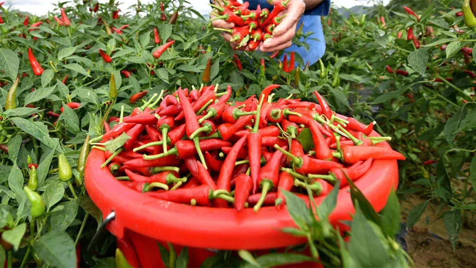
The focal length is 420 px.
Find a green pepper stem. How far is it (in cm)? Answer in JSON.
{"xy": [161, 155], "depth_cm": 51.8}
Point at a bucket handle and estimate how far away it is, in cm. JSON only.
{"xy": [101, 229], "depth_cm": 49.6}
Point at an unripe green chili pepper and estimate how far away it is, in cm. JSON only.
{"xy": [83, 159], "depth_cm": 61.0}
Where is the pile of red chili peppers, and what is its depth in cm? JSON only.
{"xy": [237, 149], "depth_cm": 54.1}
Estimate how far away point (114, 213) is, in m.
0.472
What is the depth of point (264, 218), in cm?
43.1
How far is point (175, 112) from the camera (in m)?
0.593
